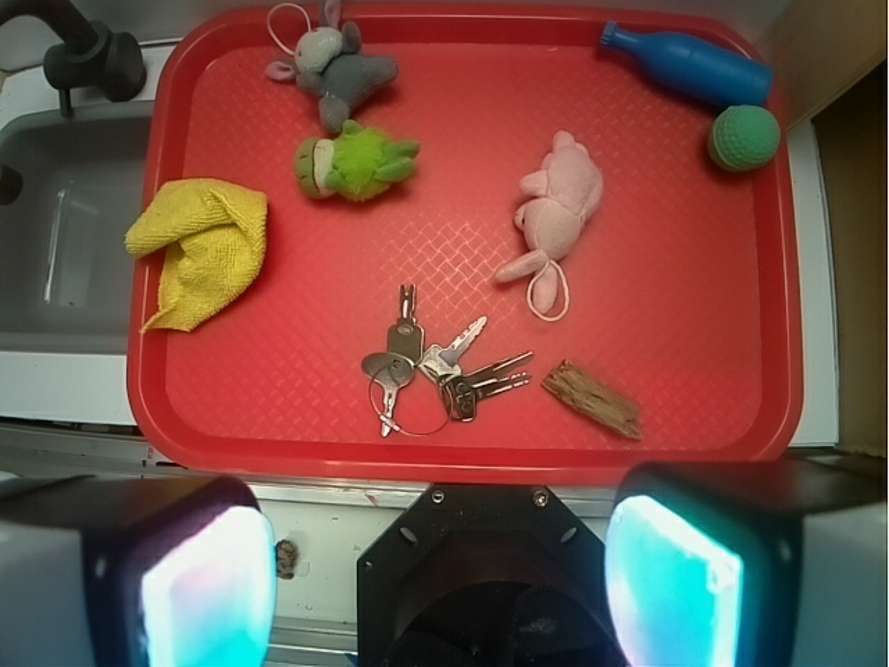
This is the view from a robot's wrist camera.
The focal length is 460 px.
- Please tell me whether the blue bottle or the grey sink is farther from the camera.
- It's the grey sink.
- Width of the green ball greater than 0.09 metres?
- No.
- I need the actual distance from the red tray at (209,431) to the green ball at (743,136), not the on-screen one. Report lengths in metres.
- It comes to 0.384 metres.
